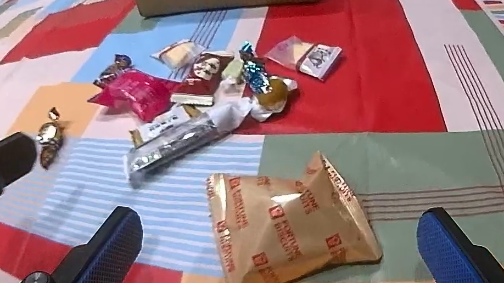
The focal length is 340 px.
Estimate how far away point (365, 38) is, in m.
0.320
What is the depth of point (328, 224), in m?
0.151
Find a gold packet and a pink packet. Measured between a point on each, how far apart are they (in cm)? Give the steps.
Gold packet: pixel (279, 232), depth: about 15.1 cm
Pink packet: pixel (138, 93), depth: about 26.3 cm
Offset across the image: about 13.6 cm
Depth offset = 26.3 - 15.1 = 11.2 cm
Straight-line distance = sqrt(offset across the image^2 + depth offset^2) = sqrt(13.6^2 + 11.2^2) = 17.6 cm
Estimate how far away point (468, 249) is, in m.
0.078
